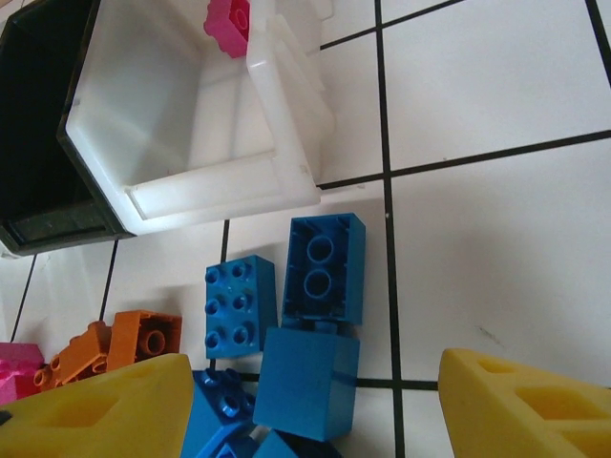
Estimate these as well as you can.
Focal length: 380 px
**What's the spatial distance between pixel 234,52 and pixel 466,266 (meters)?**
approx. 0.210m

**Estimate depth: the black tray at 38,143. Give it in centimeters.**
approx. 28.7cm

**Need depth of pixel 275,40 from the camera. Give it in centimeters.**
approx. 15.2cm

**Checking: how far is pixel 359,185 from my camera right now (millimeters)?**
approx. 198mm

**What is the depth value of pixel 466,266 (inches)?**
approx. 6.4in

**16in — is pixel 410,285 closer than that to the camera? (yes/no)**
yes

